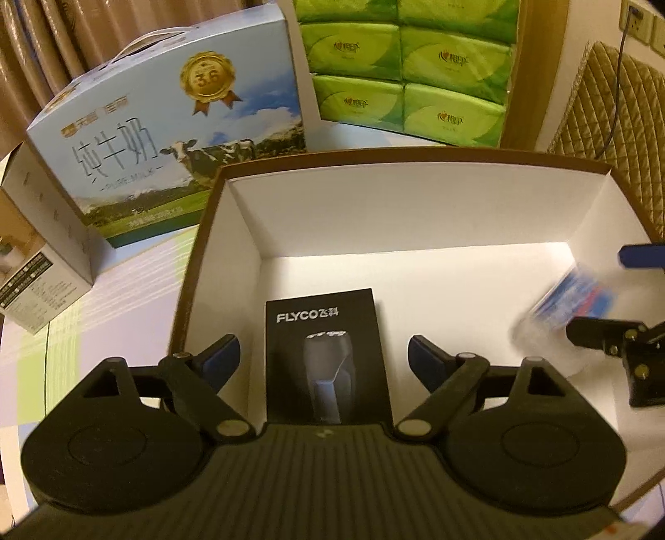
Query: For my depth test, please say which of the spot at pixel 466,127 and the spot at pixel 109,348 is the farther object.
Result: The spot at pixel 466,127.
Query: What is the depth value of the spot at pixel 425,25?
Result: 9.8 inches.
Query: Estimate depth: the spot at pixel 532,296.
Result: 9.7 inches.
Query: If I'm looking through this camera, how far away is the spot at pixel 380,64?
Result: 12.5 inches.
Query: For this image, determine the depth of the spot at pixel 365,53.
Result: 12.3 inches.
Query: From this vantage point, how far off is the spot at pixel 143,280?
Result: 12.0 inches.
Query: distance the spot at pixel 109,348 and the spot at pixel 466,127
Result: 19.2 inches.
